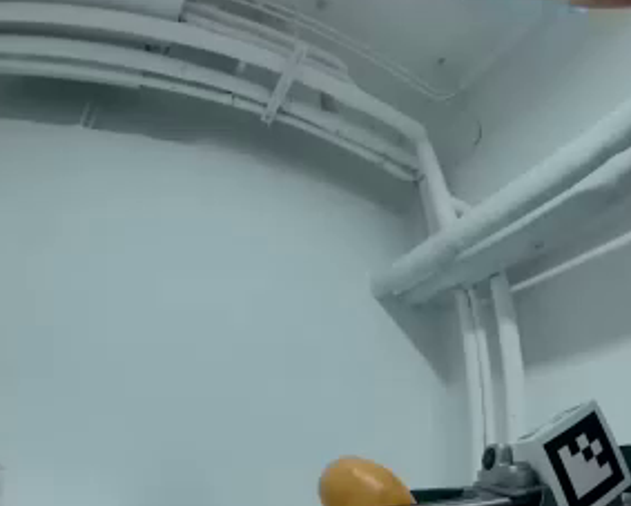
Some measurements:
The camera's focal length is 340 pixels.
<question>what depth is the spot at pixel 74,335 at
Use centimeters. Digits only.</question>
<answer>98.7</answer>
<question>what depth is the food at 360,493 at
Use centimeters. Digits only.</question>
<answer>19.5</answer>
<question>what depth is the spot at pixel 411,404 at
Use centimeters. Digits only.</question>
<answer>170.1</answer>
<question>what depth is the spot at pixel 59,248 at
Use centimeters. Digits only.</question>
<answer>113.1</answer>
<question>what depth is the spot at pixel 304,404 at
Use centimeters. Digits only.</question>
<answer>135.3</answer>
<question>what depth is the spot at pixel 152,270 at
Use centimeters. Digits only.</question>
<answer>129.8</answer>
